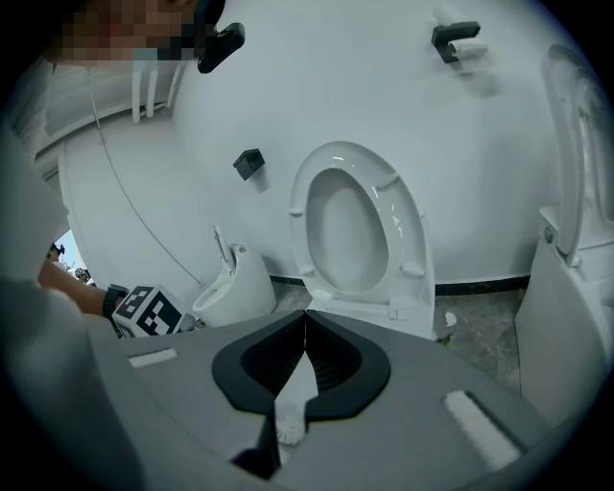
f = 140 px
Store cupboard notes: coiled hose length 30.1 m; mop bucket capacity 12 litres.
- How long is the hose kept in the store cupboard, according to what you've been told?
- 30.1 m
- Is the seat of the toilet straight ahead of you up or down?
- Up
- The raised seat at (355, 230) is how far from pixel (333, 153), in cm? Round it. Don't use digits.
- Nineteen centimetres
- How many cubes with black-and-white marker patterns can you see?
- One
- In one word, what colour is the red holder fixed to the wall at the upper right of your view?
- Black
